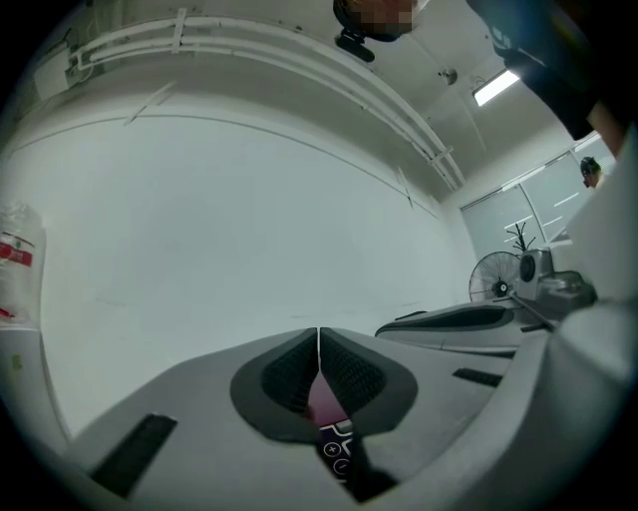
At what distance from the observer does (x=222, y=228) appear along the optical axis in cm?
54.4

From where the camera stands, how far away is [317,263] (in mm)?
696

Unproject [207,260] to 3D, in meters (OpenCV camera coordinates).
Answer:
(-0.406, 0.020, 0.485)

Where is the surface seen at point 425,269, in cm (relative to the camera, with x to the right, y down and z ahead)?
(97.0, 13.1, 119.1)

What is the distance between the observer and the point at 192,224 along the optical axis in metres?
0.489

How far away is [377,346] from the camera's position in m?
0.074

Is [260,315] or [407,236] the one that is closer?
[260,315]

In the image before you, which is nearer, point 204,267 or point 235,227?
point 204,267

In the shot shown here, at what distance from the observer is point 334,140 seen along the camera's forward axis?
1.262m

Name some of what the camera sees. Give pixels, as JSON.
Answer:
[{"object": "purple cooker", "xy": [324, 399]}]

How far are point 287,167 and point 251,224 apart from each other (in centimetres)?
44.3

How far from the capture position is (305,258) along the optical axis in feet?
2.215

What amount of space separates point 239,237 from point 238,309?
284mm

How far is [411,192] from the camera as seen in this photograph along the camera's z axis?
163.0 centimetres

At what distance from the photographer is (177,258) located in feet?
1.419

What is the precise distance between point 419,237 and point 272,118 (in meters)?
1.721

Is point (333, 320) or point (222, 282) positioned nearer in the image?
point (222, 282)

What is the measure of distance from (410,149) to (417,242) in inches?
83.57
